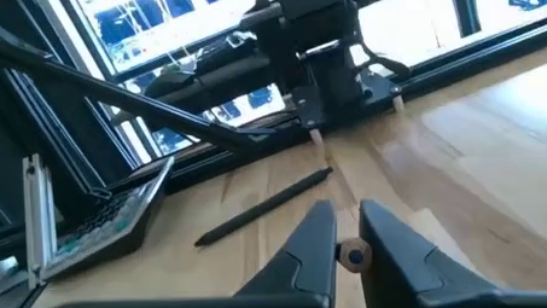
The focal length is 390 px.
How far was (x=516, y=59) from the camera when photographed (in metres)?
0.447

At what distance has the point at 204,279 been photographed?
305 millimetres

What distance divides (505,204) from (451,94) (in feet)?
0.734

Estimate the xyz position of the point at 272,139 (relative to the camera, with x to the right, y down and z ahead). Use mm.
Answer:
(0, -18, 479)

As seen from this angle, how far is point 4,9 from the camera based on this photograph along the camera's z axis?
2.214m

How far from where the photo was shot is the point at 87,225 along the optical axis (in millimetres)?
461

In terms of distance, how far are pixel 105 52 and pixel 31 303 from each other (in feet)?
10.361

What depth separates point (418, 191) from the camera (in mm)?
294

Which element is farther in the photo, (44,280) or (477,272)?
(44,280)

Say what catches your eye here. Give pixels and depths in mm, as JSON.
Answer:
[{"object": "butt", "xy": [351, 253], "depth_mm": 93}]

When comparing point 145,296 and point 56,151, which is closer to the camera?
point 145,296

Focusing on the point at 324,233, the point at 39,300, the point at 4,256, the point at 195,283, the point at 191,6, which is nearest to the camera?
the point at 324,233

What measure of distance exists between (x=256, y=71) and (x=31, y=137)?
0.453 metres

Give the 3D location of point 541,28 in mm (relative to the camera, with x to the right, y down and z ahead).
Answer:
(346, -163, 468)

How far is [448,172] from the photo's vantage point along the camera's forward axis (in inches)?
11.76

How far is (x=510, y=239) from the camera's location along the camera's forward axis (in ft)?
0.700

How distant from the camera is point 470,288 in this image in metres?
0.058

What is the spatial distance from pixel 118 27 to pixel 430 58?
3113 mm
